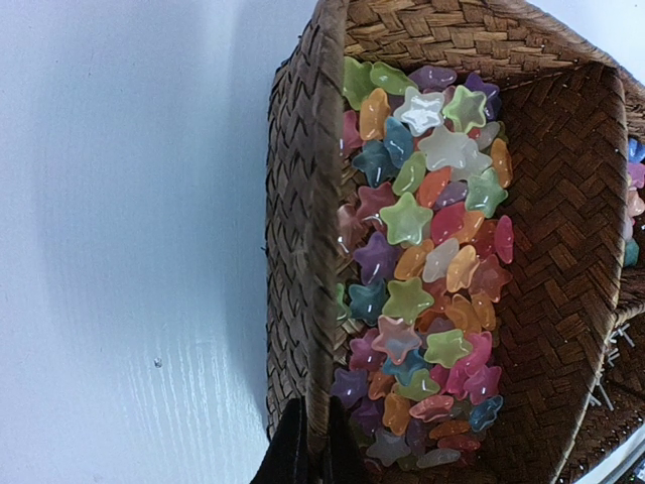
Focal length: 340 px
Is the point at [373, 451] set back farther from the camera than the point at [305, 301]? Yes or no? yes
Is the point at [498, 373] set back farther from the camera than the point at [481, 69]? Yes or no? yes
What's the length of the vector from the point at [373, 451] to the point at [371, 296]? about 2.9 in
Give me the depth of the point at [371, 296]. about 5.1 in
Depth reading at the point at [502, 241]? about 5.3 in
